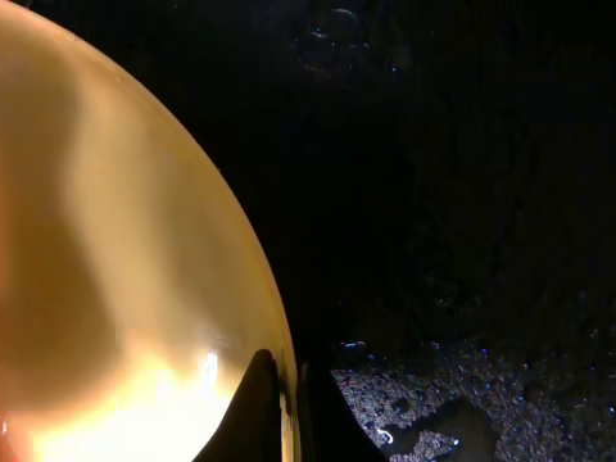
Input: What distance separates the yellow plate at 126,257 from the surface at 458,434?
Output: Approximately 9.2 cm.
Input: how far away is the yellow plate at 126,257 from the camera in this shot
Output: Approximately 9.8 cm.
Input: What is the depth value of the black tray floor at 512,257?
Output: Approximately 9.6 cm.
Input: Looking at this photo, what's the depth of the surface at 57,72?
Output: Approximately 9.0 cm.
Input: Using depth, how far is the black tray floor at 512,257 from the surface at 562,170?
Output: Approximately 2.1 cm.
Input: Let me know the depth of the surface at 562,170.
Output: Approximately 9.3 cm.
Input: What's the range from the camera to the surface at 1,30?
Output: Approximately 8.7 cm.
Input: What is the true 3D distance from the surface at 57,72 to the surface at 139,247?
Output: Approximately 4.4 cm.
